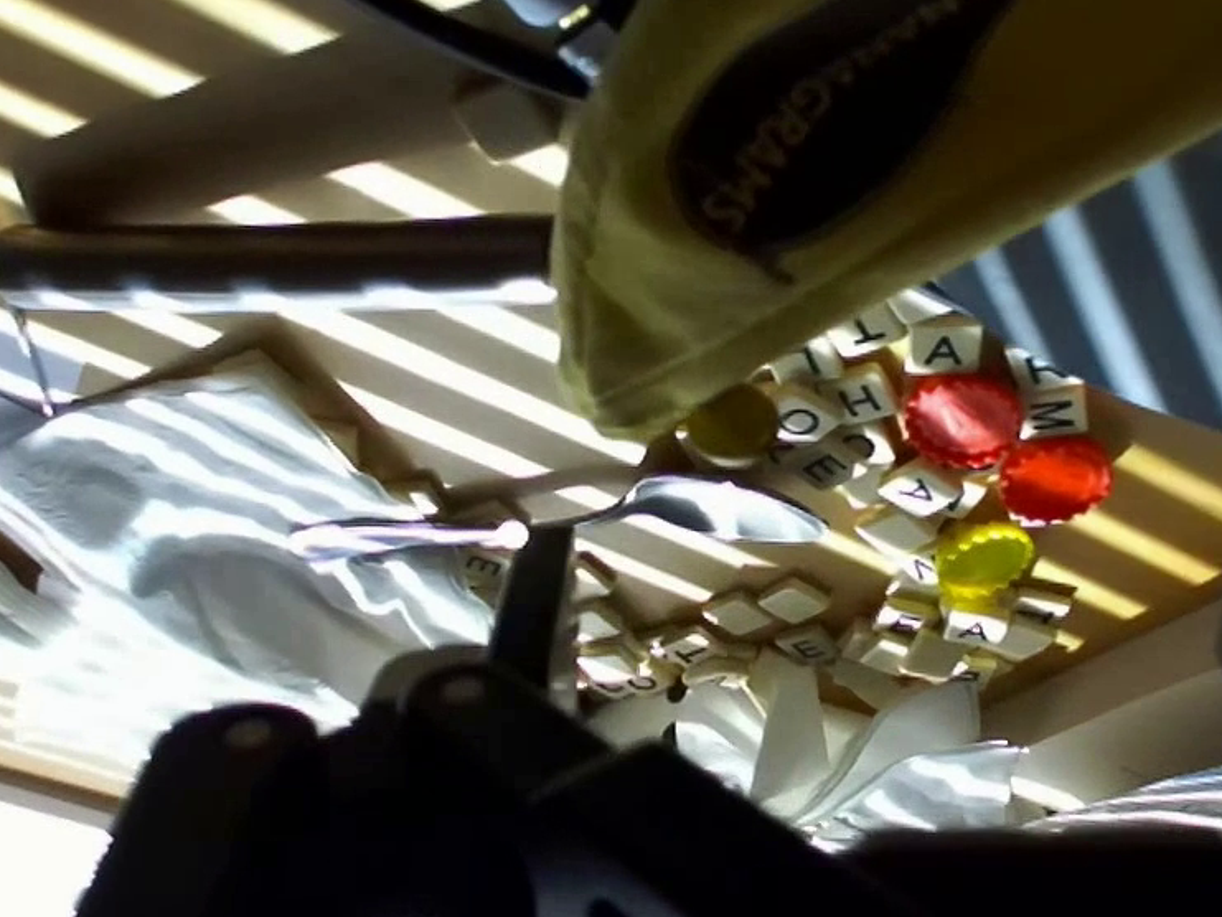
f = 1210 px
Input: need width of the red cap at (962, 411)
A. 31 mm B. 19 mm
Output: A. 31 mm
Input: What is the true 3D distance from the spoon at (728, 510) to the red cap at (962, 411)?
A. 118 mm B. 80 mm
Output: B. 80 mm
